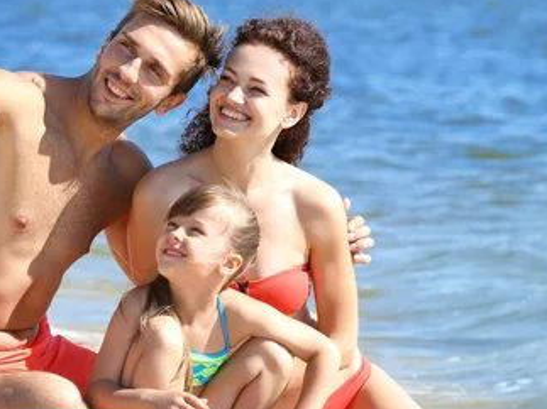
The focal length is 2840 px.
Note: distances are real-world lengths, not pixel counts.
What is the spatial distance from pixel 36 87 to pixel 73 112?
0.55 feet

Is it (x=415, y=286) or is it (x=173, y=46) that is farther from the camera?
(x=415, y=286)

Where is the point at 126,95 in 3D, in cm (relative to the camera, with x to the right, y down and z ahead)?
(-45, -33, 858)

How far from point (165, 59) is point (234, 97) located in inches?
10.3

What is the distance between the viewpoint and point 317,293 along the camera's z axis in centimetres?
882

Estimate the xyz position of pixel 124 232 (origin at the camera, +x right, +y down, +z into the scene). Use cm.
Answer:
(-49, 9, 926)

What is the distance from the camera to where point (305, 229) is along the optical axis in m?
8.75

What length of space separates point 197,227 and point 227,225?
10 centimetres

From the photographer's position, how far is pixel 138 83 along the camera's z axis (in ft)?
28.1

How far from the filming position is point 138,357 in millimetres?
8081

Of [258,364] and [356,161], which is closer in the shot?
[258,364]

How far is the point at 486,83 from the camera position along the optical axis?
44169 millimetres

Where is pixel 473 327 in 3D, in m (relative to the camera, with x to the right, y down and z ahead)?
(1.07, 0.66, 15.20)

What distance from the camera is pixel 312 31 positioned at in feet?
29.5

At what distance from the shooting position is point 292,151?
9345 mm

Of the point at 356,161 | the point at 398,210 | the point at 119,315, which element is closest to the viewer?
the point at 119,315

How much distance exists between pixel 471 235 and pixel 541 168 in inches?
254

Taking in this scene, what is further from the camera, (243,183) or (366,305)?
(366,305)

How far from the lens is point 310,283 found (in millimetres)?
8927

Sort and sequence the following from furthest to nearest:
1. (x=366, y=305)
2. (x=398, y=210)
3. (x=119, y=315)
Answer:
(x=398, y=210)
(x=366, y=305)
(x=119, y=315)

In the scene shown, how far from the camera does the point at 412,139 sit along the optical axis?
3006 cm

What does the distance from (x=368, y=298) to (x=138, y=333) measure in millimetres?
8096

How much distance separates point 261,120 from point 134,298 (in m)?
0.75
